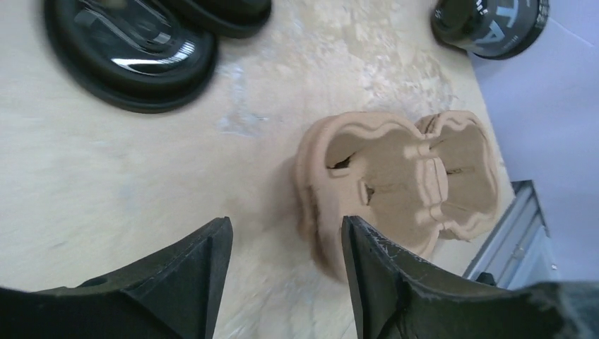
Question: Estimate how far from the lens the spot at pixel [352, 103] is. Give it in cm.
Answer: Around 26.7cm.

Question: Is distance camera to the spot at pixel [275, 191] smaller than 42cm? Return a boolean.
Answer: true

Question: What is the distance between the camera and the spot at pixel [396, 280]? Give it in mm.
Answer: 80mm or so.

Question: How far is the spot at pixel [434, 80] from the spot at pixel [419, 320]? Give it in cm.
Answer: approx 34.0cm

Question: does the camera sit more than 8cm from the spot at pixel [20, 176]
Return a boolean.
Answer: true

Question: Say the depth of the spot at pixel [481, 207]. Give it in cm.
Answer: 27.6cm from the camera.

